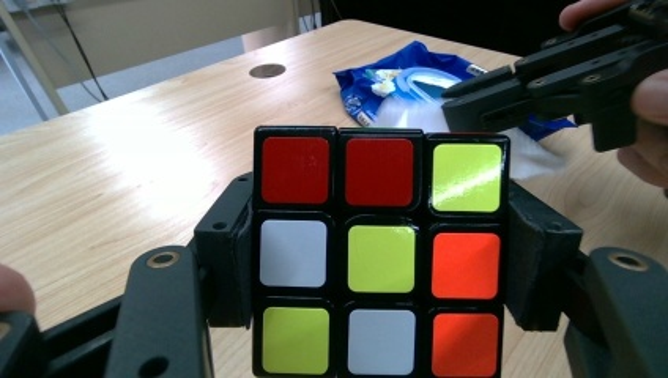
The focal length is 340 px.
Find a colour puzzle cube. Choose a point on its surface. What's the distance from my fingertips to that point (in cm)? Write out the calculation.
Where the fingertips would meet: pixel (363, 194), depth ≈ 11.2 cm
Colour puzzle cube: pixel (382, 200), depth ≈ 8.1 cm
Forward = object depth - fingertip depth = 8.1 - 11.2 = -3.1 cm
Right of the fingertips ≈ 0.2 cm
Down from the fingertips ≈ 0.1 cm
Distance = sqrt(forward^2 + right^2 + down^2) = sqrt((-3.1)^2 + 0.2^2 + 0.1^2) = 3.1 cm
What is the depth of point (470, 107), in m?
0.185
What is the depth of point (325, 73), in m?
0.446
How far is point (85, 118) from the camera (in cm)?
38.3
